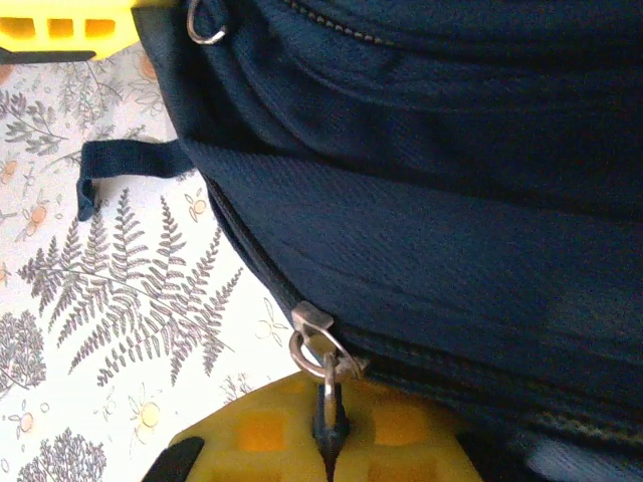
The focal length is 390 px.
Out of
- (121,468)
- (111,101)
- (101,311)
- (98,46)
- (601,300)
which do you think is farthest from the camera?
(111,101)

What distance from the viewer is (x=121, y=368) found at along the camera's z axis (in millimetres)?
189

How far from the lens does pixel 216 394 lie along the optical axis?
0.17 metres

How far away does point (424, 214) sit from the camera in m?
0.09

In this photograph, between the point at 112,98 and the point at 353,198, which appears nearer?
the point at 353,198

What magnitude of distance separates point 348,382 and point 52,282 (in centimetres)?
21.4

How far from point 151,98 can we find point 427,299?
0.22 metres

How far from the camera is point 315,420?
6.8 centimetres

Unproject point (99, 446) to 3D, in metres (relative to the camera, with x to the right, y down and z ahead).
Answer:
(-0.105, 0.096, 0.181)

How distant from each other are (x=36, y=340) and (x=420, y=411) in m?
0.23

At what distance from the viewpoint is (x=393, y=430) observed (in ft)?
0.22

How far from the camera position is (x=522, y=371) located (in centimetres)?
8.0

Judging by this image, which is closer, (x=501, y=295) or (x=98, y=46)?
(x=501, y=295)

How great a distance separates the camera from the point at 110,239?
0.710 ft

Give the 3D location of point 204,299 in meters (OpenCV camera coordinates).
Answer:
(-0.056, 0.028, 0.183)

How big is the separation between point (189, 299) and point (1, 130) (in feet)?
0.76

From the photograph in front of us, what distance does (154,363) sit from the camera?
0.18 metres
